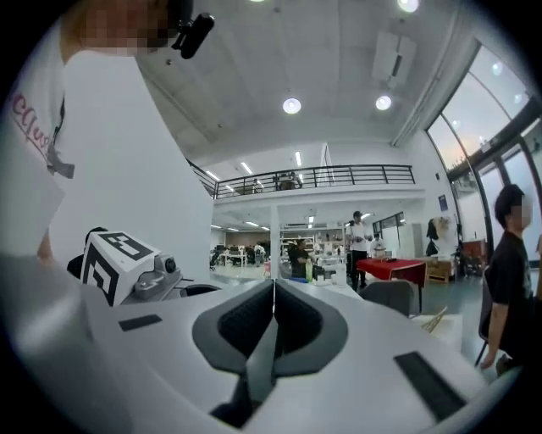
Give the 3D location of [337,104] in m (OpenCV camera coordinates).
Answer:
(2.110, -3.714, 3.132)

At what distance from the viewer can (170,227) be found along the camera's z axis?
145.5 centimetres

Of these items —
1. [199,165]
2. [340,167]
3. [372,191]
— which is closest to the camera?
[372,191]

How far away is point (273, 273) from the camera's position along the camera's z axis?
11.671 feet

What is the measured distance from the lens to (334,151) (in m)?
4.23

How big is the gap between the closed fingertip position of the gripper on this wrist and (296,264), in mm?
2603

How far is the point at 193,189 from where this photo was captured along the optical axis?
1.97 meters

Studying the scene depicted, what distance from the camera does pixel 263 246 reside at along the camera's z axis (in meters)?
7.31

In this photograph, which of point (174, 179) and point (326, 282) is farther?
point (174, 179)

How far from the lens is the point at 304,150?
5.46 meters

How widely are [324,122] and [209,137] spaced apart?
4.80 m

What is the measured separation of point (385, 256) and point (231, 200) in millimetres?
4395

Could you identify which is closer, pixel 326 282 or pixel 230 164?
pixel 326 282

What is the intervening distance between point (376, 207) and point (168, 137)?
6072 millimetres

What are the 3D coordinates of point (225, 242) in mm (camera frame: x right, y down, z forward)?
(-2983, 1559, 7583)

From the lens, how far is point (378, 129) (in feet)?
11.23

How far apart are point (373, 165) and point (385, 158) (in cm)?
79.6

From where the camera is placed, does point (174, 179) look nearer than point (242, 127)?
Yes

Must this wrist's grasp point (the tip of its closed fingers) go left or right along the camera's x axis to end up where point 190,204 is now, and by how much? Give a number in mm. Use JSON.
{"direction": "left", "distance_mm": 1366}

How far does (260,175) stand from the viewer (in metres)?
4.53

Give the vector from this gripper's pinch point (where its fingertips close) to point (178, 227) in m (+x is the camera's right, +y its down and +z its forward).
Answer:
(-1.373, 0.100, 1.486)

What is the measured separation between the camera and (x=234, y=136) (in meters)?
4.72

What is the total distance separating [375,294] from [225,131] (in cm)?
631.2

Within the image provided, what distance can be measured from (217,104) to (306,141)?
3.52m

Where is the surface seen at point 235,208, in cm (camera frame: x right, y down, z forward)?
(-128.7, -27.5, 424.0)

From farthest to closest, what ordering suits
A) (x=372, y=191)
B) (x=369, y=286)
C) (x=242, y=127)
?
(x=242, y=127) → (x=372, y=191) → (x=369, y=286)

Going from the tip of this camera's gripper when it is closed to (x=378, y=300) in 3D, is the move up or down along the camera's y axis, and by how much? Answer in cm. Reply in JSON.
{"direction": "down", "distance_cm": 53.4}
